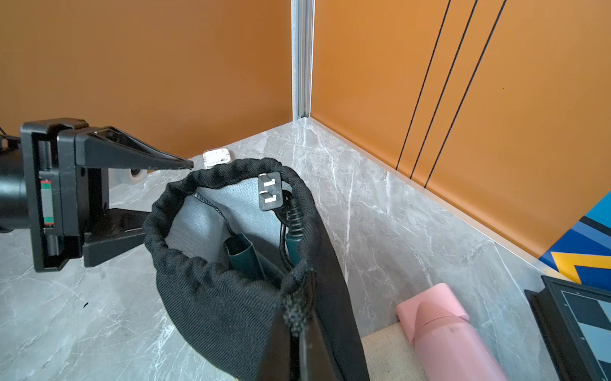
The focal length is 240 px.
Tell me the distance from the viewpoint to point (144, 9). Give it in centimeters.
41.9 cm

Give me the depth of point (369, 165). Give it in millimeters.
552 mm

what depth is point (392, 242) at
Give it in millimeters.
406 mm

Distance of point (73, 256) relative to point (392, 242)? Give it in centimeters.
39.3 cm

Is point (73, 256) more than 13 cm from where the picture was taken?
yep

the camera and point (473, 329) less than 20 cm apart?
nope

